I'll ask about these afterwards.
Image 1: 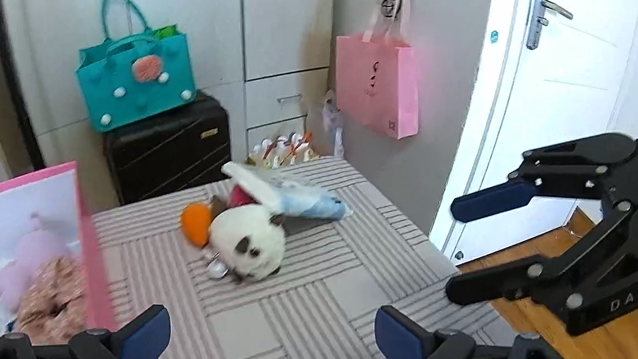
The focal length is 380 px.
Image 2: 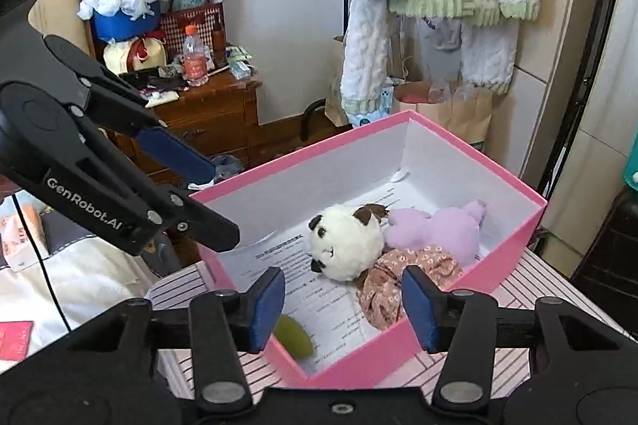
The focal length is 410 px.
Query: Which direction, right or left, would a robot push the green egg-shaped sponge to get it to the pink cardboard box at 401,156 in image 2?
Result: right
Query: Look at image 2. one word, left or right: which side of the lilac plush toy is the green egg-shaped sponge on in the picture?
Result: left
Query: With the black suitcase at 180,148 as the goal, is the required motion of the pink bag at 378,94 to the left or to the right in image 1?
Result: left
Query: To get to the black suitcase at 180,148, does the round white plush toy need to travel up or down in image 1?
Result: up
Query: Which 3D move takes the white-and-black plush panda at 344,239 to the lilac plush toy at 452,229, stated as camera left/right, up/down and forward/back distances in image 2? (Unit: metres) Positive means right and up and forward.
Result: +0.11, +0.00, +0.03
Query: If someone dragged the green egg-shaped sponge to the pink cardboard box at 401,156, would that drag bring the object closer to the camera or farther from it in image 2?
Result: farther
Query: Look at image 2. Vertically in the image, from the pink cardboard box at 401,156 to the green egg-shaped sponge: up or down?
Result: down
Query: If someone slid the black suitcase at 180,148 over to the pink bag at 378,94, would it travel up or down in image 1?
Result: up
